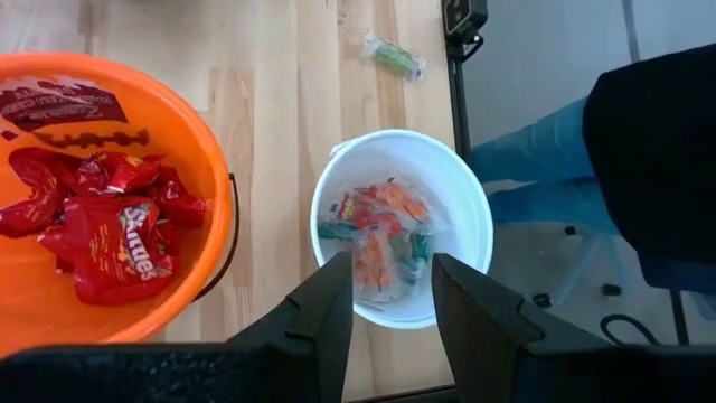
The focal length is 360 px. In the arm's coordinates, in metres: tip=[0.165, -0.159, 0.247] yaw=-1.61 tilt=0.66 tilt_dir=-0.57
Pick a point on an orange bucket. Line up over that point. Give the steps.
Orange bucket: pixel (130, 118)
Spot straight below the gripper: (275, 277)
Gap right in the image: about -0.115 m
Gap up in the image: about 0.104 m
Image right, in the arm's axes = (cos(yaw), sin(yaw)) = (cos(-1.61), sin(-1.61)) = (-0.039, -0.999)
Image up, in the arm's axes = (-sin(yaw), cos(yaw)) = (0.999, -0.039)
Move = gap right * image right + gap up * image up = -0.115 * (-0.039, -0.999) + 0.104 * (0.999, -0.039) = (0.108, 0.111) m
New position = tip + move = (0.165, -0.159) + (0.108, 0.111) = (0.273, -0.048) m
Length of the move = sqrt(0.108^2 + 0.111^2) = 0.155 m
Lined up to begin with (within 0.02 m)? 0.155 >= 0.02, so no
